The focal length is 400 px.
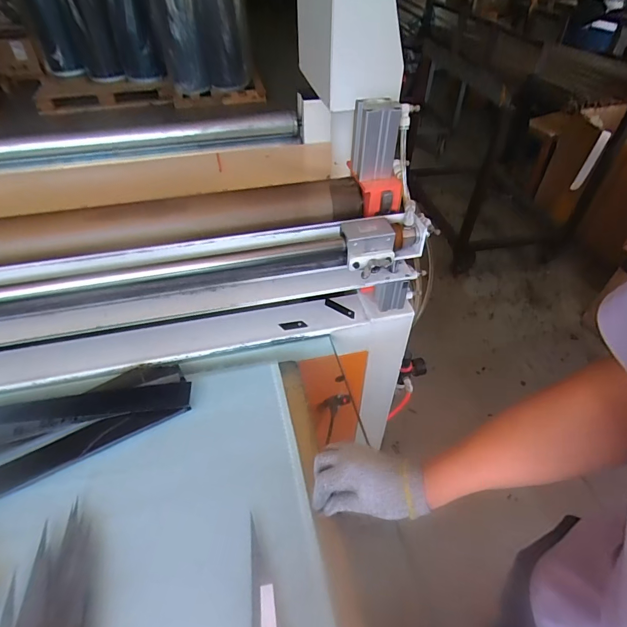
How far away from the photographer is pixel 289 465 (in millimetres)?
541

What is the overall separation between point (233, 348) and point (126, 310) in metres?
0.177

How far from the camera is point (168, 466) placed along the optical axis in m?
0.524

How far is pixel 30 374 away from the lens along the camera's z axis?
2.097 ft

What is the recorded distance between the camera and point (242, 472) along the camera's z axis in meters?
0.530

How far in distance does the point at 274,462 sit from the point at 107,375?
31.9 cm

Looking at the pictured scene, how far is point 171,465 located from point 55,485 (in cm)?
14.3

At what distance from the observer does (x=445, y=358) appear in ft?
5.215

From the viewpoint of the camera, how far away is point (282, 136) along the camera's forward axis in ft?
3.472

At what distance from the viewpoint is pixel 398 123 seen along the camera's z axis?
0.572m

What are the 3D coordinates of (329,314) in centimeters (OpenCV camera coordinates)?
(2.9, 0.1, 71.5)

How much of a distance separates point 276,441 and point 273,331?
7.71 inches

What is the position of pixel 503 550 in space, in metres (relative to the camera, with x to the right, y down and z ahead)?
(0.515, 0.643, 1.071)

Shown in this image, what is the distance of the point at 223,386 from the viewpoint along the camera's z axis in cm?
61.6

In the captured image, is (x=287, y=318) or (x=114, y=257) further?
(x=287, y=318)

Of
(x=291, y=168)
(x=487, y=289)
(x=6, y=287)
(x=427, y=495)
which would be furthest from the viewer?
(x=487, y=289)

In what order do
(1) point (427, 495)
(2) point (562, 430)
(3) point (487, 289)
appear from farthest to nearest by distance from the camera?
(3) point (487, 289) > (1) point (427, 495) > (2) point (562, 430)

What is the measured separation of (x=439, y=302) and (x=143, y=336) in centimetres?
133.4

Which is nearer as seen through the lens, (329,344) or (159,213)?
(159,213)

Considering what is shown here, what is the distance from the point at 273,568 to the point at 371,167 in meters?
0.548

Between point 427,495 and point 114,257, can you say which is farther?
point 114,257

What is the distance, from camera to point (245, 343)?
667 mm

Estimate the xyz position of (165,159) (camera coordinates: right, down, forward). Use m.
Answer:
(-0.384, -0.401, 1.029)
